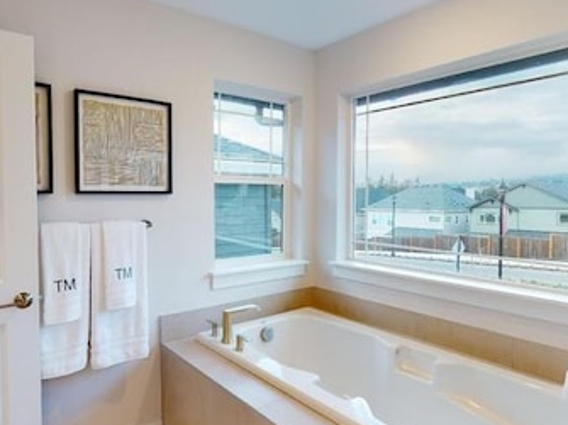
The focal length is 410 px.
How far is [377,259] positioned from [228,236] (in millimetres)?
956

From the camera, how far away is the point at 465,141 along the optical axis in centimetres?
222

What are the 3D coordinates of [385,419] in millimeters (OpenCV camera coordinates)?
(516, 1075, 2163)

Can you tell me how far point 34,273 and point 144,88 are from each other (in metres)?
1.04

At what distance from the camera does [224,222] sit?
2.53 meters

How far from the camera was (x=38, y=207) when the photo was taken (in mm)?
1717

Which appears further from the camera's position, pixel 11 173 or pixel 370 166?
pixel 370 166

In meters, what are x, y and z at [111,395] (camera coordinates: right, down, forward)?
(-0.88, 0.92, 1.98)

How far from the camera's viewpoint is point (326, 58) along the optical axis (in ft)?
8.98

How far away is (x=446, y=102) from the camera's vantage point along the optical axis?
229 cm

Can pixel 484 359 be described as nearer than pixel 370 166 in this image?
Yes

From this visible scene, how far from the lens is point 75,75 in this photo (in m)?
1.83

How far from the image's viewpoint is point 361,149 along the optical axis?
8.85ft

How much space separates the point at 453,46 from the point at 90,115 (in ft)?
5.93

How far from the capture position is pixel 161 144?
2.09 metres

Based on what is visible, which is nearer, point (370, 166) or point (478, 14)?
point (478, 14)

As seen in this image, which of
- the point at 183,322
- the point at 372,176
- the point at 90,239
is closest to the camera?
the point at 90,239

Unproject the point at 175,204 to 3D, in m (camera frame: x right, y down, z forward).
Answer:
(-0.60, -0.04, 2.19)

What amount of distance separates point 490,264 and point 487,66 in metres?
0.99

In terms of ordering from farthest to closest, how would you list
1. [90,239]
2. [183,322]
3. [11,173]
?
1. [183,322]
2. [90,239]
3. [11,173]

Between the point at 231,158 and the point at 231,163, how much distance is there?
3 cm

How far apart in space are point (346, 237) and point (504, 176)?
1.00m

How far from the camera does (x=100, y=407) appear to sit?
6.40 feet
